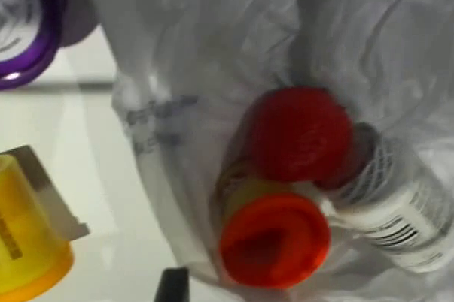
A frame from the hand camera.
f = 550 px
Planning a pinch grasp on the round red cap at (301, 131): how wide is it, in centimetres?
Maybe 4.6 cm.
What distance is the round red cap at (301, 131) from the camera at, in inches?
Around 9.7 in.
